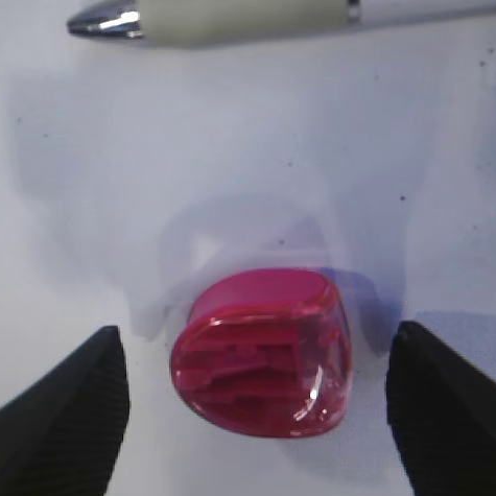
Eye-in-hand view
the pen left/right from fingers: 0.3 centimeters to the left
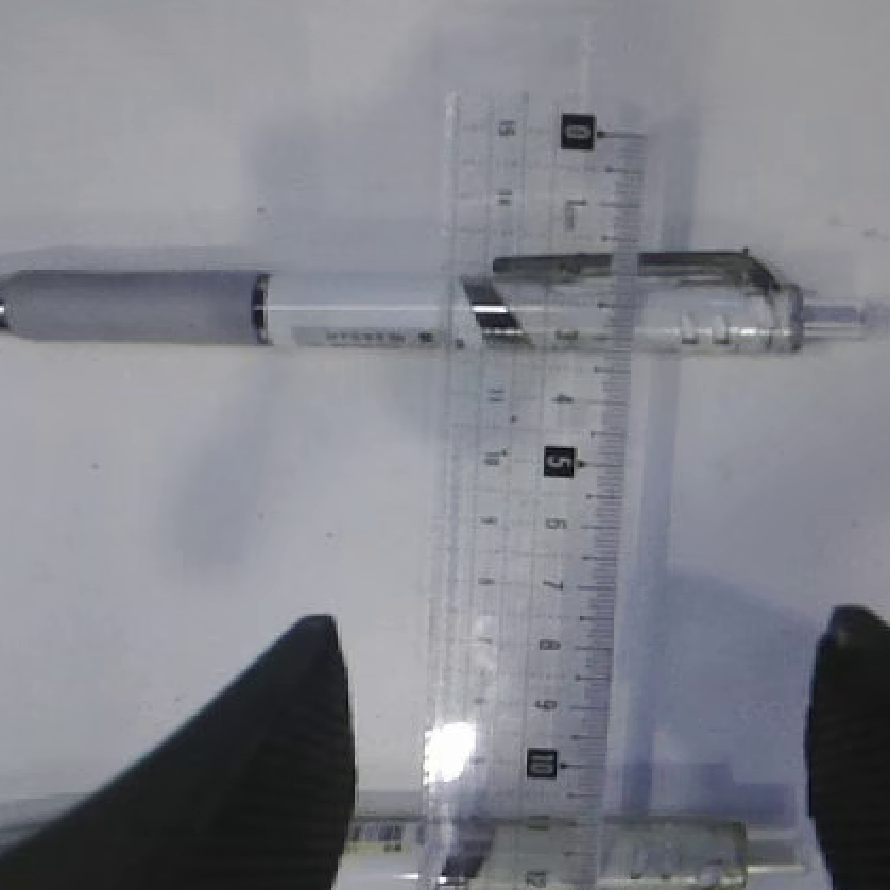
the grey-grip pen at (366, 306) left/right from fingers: 3.1 centimeters to the left
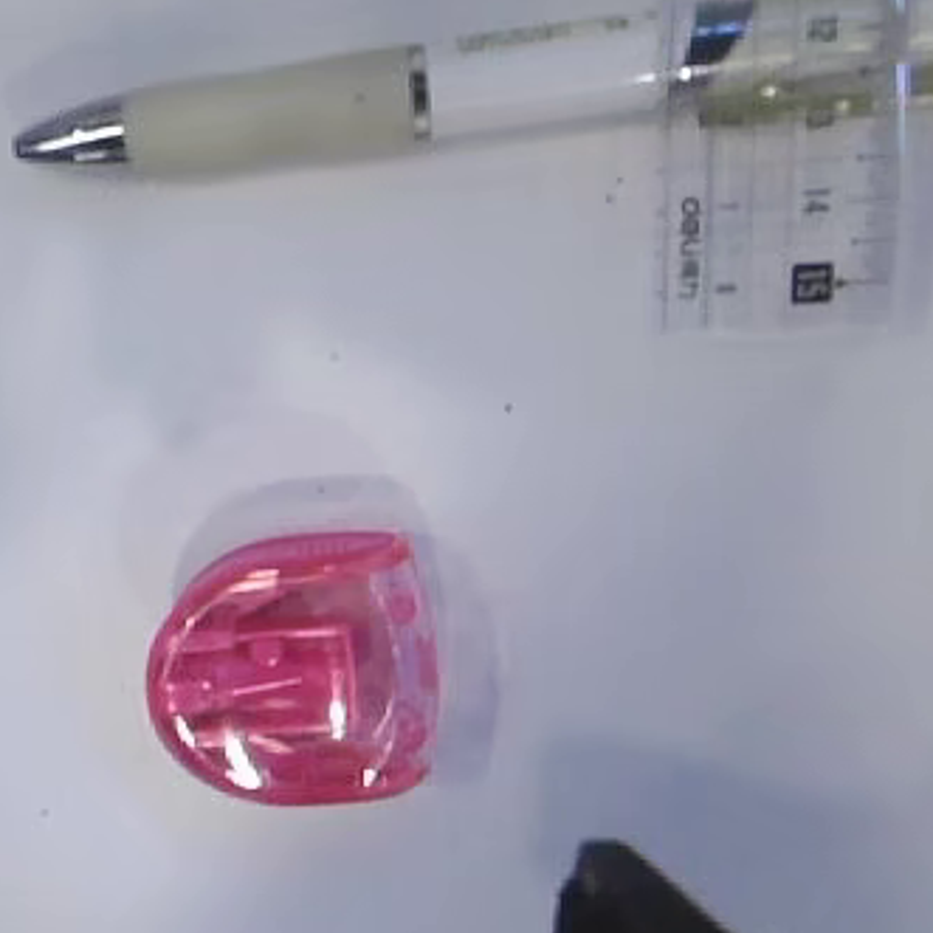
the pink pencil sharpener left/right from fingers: 0.7 centimeters to the right
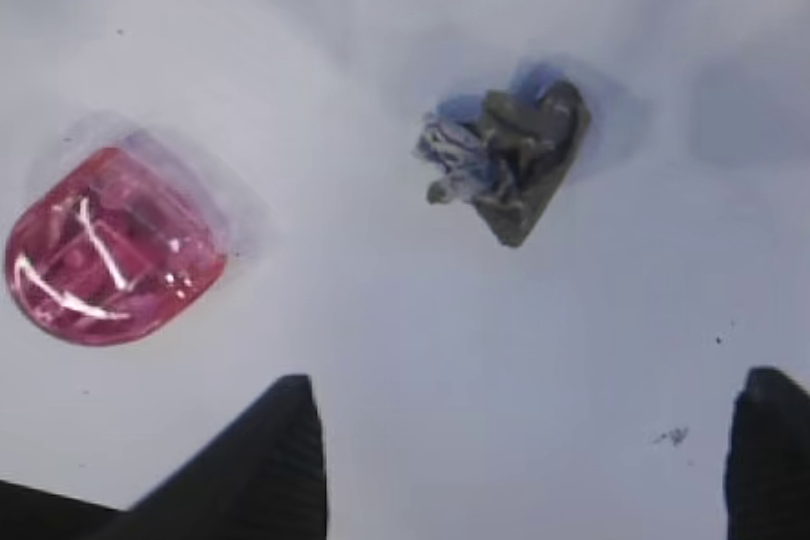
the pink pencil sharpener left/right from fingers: 8.3 centimeters to the left
